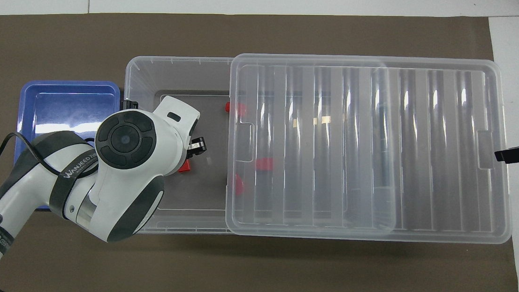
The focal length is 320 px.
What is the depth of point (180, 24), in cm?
89.2
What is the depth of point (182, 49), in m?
0.890
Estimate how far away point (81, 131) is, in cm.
85.6
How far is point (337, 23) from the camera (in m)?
0.894
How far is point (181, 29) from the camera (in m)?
0.893
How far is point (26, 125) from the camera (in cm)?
84.5
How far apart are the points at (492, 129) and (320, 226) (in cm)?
41.9
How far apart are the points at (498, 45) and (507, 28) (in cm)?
5.7
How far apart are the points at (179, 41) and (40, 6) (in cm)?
41.0
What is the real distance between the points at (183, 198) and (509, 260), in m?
0.847
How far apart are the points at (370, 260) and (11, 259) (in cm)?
91.2
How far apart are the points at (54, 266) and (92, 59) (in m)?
0.554
